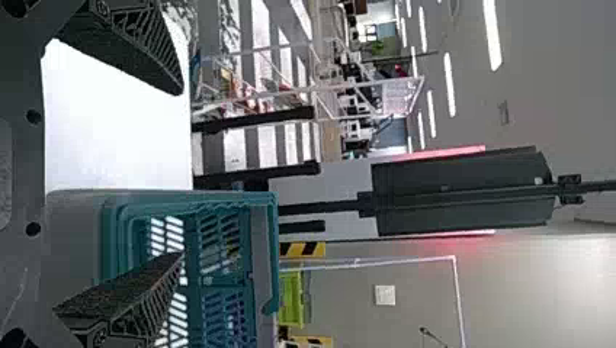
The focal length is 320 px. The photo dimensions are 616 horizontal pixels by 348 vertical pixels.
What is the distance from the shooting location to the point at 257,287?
469mm

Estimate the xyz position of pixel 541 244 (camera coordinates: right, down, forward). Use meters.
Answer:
(1.392, 0.429, 1.860)

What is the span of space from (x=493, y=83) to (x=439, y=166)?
10.847 ft

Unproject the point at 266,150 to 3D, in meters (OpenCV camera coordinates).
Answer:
(-0.465, -0.255, 3.529)

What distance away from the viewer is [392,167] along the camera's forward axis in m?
1.454

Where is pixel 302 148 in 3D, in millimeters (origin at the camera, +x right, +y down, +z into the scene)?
(-86, -397, 5179)

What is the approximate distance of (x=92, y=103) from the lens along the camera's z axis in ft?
1.555

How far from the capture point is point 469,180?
4.268ft

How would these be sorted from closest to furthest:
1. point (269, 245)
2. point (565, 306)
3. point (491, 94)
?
point (269, 245)
point (565, 306)
point (491, 94)

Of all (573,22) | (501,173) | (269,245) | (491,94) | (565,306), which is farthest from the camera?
(491,94)

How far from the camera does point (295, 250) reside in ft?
7.273

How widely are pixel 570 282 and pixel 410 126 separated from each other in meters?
5.405

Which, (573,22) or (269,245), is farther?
(573,22)

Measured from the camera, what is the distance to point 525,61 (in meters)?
3.245

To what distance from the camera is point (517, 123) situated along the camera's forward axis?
3334mm

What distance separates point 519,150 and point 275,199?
4.316ft

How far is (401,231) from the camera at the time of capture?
56.67 inches

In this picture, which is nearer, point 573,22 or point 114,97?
point 114,97

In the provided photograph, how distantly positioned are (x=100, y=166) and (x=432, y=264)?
1.983 m

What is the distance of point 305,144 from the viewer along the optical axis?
5.361 metres

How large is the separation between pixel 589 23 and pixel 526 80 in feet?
2.744

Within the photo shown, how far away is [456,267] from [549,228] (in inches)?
29.82

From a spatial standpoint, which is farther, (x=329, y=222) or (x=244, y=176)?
(x=329, y=222)
